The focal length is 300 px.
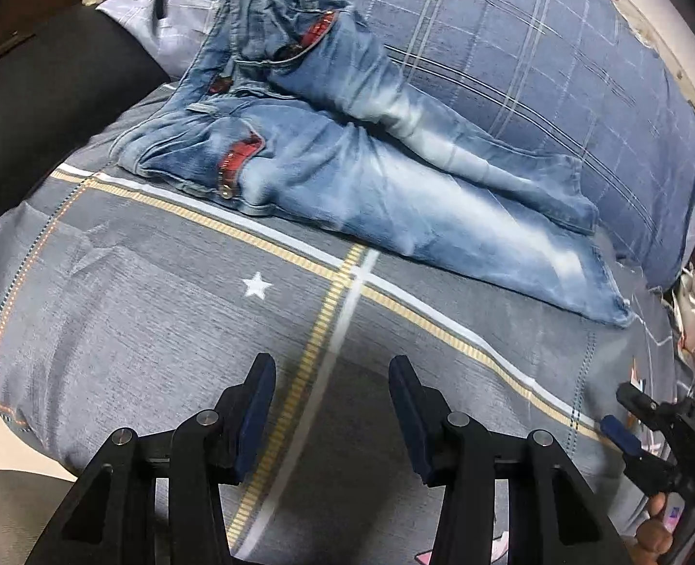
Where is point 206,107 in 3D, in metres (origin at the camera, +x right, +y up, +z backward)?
(-0.121, 0.155, -0.207)

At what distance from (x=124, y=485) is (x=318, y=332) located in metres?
0.126

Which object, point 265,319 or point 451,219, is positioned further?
point 451,219

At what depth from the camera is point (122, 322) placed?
132mm

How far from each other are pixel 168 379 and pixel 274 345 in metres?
0.061

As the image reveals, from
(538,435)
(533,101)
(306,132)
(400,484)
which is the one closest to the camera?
(538,435)

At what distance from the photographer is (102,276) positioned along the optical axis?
5.48 inches

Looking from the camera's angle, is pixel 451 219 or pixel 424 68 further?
pixel 424 68

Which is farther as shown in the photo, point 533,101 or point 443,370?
point 533,101

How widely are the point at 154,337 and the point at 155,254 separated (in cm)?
5.5

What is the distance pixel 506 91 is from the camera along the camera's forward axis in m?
0.321

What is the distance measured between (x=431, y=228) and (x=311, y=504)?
20.0 centimetres

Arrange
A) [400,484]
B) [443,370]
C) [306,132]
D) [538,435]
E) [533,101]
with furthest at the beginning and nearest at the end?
1. [533,101]
2. [306,132]
3. [443,370]
4. [400,484]
5. [538,435]

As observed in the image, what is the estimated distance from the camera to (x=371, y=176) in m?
0.227

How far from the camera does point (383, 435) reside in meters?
0.147

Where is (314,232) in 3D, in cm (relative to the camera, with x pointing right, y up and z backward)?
(-2.2, 3.3, -19.3)

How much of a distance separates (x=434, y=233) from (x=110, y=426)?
0.798ft

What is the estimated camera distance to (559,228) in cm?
31.0

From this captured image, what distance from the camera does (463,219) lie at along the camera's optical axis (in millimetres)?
242

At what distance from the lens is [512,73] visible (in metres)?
0.303

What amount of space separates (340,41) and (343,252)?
211mm

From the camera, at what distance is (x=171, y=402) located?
0.404 feet

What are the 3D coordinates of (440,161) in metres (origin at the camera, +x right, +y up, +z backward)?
(0.092, 0.119, -0.266)
